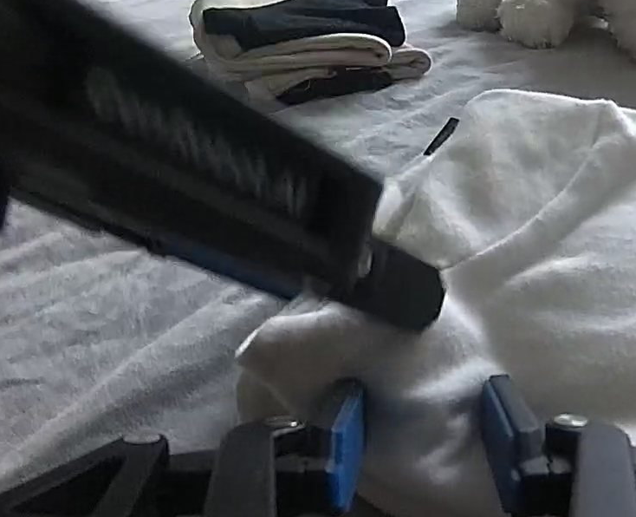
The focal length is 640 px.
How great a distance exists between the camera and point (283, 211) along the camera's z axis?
0.282ft

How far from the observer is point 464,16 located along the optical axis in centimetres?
54.8

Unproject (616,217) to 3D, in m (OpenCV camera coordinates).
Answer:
(0.086, -0.012, 0.173)

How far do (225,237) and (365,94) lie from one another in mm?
353

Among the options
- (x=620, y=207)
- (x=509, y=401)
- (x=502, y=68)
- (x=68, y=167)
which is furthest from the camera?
(x=502, y=68)

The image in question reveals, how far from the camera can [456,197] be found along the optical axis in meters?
0.191

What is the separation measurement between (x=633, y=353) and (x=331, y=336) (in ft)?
0.213

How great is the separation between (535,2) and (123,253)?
1.233ft

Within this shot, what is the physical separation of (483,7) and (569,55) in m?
0.108

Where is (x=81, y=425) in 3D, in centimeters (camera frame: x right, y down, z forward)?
(-7.9, 5.4, 19.7)

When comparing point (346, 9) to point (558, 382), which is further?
point (346, 9)

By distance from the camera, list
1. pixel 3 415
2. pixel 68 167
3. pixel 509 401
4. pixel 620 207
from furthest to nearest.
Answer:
pixel 3 415 → pixel 620 207 → pixel 509 401 → pixel 68 167

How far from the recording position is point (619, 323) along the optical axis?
13.3 cm

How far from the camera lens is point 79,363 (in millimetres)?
223

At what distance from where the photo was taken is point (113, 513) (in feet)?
0.228

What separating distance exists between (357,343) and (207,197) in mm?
62

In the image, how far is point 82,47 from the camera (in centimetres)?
6.6

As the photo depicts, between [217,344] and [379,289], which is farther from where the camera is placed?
[217,344]

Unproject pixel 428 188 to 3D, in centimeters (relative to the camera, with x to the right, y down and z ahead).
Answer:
(3.3, -2.1, 19.4)

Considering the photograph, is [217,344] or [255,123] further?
[217,344]

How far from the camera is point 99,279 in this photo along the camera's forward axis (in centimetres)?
26.9

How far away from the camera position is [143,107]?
0.071m

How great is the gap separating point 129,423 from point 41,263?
12.5 cm
